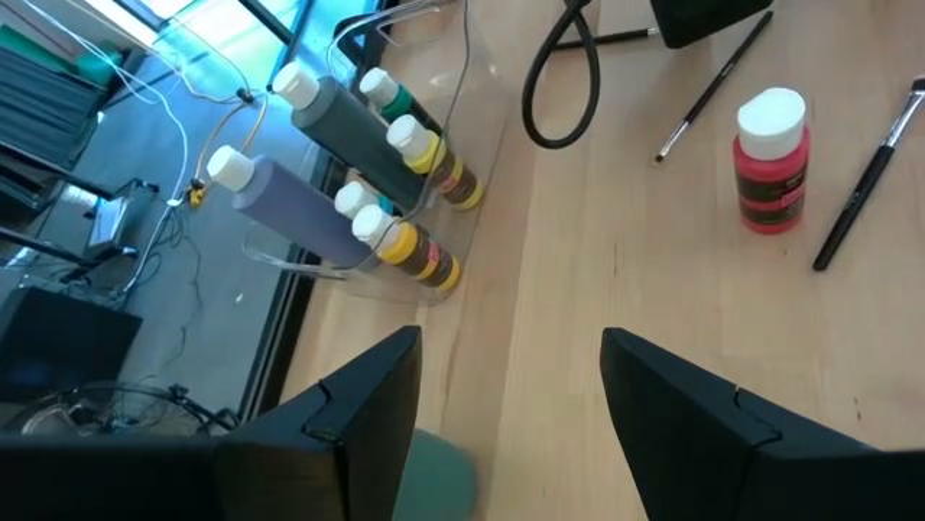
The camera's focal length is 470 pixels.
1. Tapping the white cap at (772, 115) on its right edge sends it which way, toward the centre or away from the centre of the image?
toward the centre
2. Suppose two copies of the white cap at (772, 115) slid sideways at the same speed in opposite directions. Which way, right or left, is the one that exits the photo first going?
right
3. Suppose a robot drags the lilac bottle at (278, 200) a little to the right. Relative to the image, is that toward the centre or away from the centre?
toward the centre
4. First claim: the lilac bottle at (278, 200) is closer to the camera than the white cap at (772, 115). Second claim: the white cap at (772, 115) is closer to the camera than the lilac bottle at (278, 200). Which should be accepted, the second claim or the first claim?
the second claim
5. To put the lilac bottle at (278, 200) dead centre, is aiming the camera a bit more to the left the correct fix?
yes
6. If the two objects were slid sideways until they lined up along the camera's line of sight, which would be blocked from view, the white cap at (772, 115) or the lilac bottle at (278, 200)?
the lilac bottle
